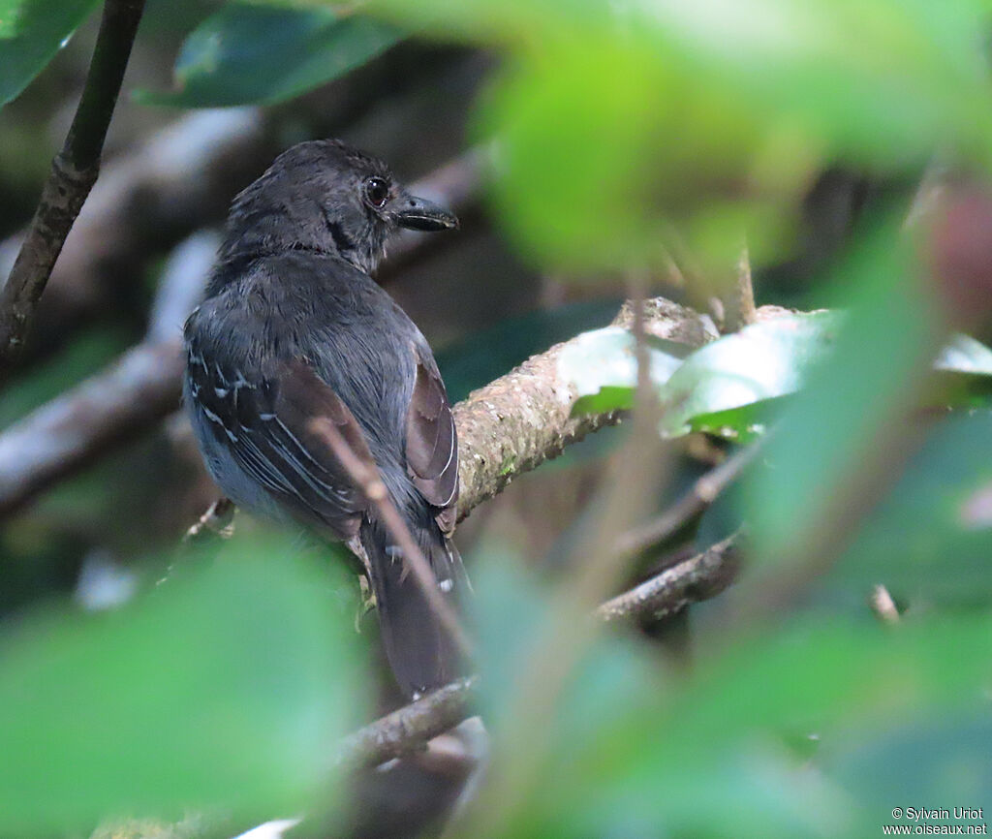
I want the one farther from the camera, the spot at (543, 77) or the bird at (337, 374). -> bird at (337, 374)
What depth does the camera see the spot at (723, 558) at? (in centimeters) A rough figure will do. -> 26
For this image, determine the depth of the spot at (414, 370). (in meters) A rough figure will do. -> 0.44
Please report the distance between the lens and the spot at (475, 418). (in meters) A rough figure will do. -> 0.43
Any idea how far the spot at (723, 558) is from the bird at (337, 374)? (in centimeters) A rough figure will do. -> 18
